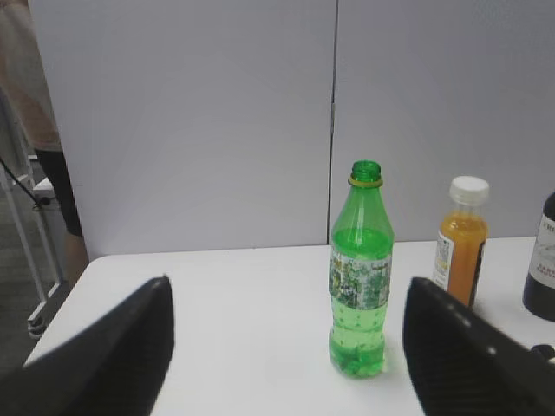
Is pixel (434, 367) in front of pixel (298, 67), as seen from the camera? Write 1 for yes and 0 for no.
1

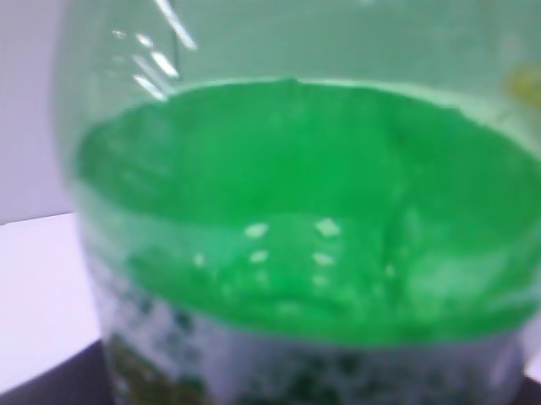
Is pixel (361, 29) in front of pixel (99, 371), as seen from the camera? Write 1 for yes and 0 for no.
0

